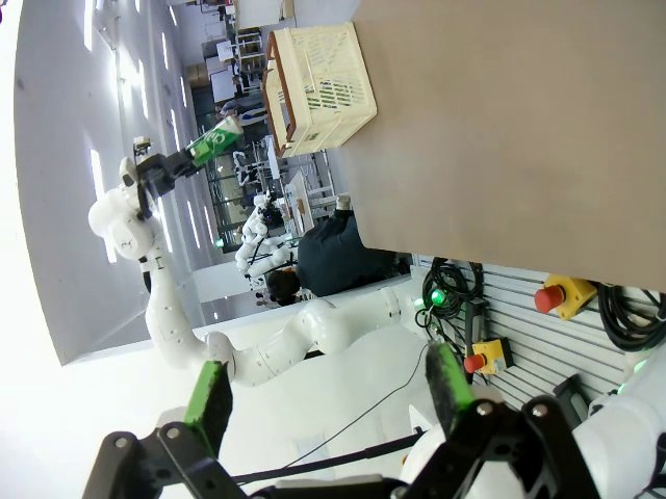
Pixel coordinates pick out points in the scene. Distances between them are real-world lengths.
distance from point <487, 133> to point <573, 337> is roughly 0.393 metres
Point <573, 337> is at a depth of 0.564 metres.
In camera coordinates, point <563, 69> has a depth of 0.311 metres.
